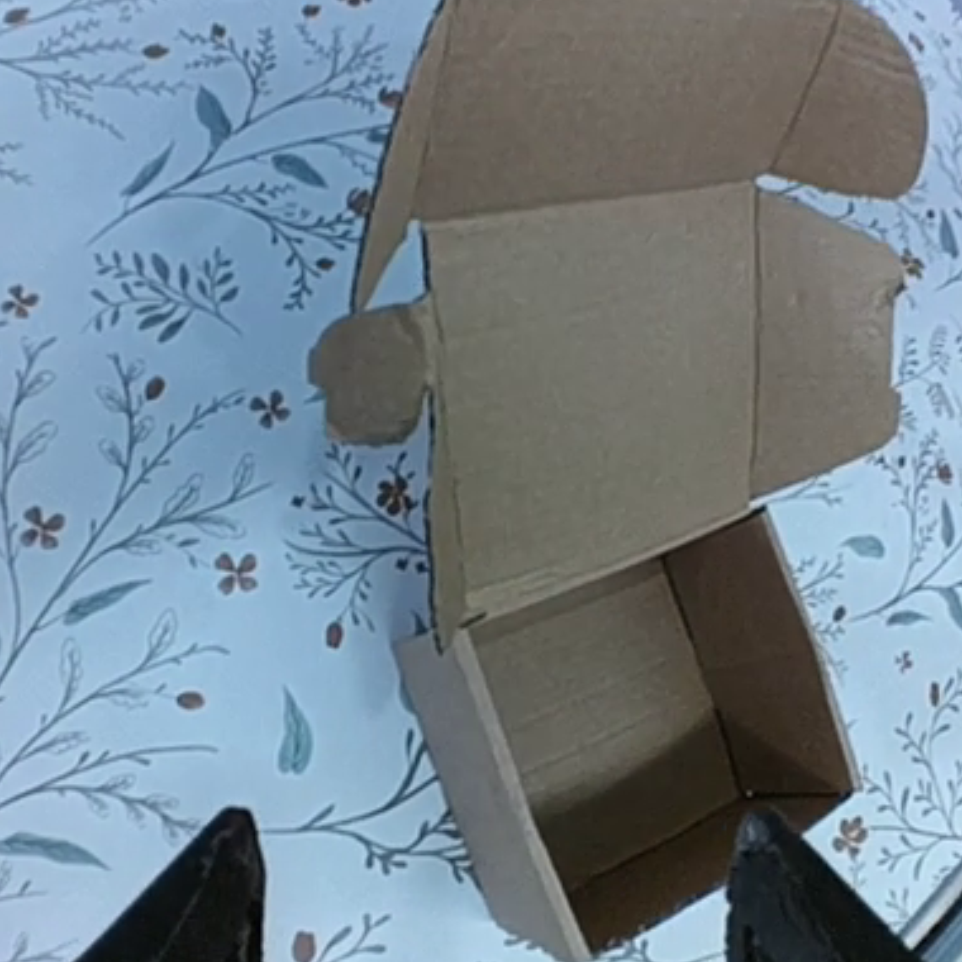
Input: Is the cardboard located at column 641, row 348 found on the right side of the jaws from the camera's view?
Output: yes
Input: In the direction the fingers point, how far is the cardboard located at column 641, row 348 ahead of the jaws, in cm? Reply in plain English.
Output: The cardboard located at column 641, row 348 lies ahead of the gripper tips, along the gripper axis, by 14.4 centimetres.
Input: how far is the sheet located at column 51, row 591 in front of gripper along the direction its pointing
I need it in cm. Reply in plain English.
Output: Only counting the approach direction, the sheet located at column 51, row 591 is forward of the fingertip plane by 12.6 centimetres.
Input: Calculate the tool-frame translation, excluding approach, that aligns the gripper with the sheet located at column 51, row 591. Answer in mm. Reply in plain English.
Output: Aligning the claw with the sheet located at column 51, row 591 in the gripper's own frame takes 134 millimetres left and 59 millimetres down.
